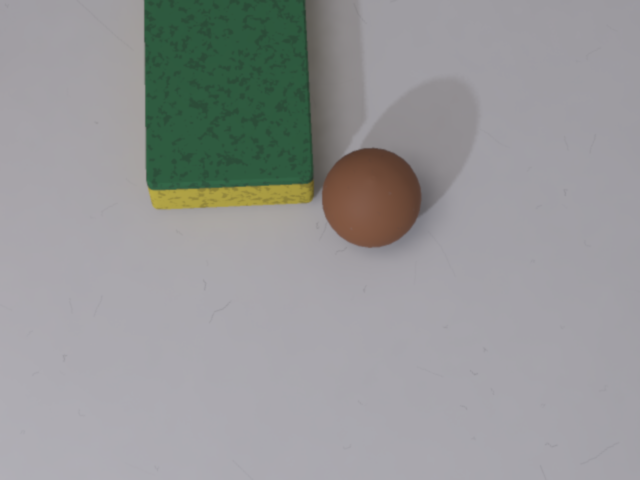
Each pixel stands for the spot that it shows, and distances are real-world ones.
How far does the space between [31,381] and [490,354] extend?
0.18 metres

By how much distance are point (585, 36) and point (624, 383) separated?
15.3 centimetres

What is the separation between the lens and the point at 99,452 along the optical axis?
685 mm

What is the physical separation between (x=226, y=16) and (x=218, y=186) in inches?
2.92

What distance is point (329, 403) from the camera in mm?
692

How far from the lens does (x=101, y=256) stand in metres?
0.71

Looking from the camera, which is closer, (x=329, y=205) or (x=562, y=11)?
(x=329, y=205)

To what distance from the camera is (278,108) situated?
2.320 feet

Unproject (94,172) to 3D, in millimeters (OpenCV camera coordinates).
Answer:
(-93, -28, 727)

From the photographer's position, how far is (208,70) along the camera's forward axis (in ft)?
2.34

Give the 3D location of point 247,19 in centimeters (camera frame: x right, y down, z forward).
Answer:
(-3.0, -9.0, 72.1)

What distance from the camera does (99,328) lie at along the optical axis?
0.70 metres

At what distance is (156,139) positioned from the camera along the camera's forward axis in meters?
0.70

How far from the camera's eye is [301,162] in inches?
27.51

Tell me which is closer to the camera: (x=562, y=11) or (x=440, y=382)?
(x=440, y=382)

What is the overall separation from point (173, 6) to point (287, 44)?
50 mm

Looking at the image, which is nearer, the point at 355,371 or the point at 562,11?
the point at 355,371
